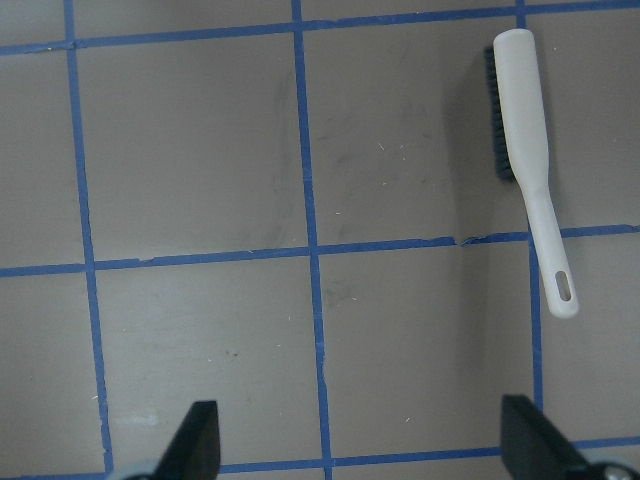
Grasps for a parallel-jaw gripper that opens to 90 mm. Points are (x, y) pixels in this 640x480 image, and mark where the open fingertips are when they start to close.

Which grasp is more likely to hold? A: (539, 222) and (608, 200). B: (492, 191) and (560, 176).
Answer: B

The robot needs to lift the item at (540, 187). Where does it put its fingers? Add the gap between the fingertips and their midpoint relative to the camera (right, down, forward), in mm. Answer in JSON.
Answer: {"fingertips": [[482, 179], [562, 175]], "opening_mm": 81, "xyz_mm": [203, -65, 468]}

